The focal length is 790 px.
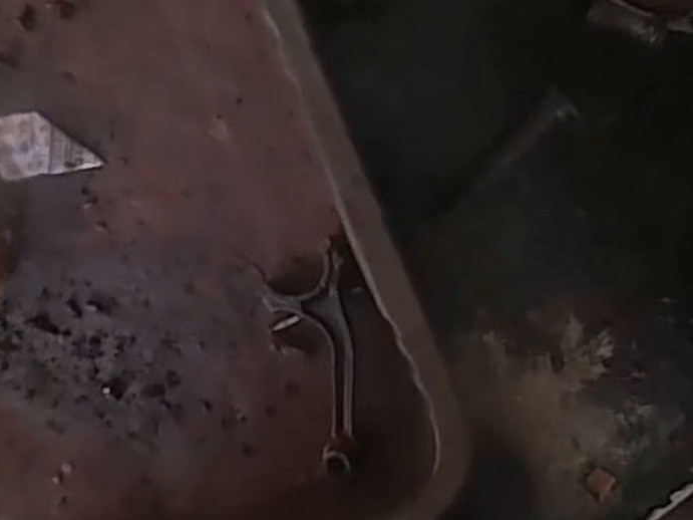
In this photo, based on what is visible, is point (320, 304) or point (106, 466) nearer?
point (320, 304)

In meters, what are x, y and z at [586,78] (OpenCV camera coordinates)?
(0.162, -0.122, 0.542)

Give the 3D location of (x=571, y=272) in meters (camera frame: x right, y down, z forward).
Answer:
(0.160, 0.009, 0.573)

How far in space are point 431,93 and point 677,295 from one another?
0.229 meters

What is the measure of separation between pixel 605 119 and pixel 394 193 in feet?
0.500

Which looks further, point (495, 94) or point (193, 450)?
point (193, 450)

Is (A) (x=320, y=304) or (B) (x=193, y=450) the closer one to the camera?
(A) (x=320, y=304)

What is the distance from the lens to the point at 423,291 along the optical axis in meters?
0.584

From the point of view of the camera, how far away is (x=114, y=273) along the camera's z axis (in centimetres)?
58.8

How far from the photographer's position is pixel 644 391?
0.595 metres

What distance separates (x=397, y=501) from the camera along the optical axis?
50.6 cm

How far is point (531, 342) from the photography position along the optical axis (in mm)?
587

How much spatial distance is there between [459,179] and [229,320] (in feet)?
0.657

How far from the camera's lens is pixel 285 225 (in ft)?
1.891

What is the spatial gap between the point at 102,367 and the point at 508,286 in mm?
312

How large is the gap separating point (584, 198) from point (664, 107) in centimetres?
8.0

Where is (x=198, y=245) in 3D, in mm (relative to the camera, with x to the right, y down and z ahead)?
(-110, -11, 585)

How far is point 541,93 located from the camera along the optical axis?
1.790ft

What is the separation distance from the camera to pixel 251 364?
601 mm

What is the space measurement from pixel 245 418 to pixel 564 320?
250 mm

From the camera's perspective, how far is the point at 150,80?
559 mm
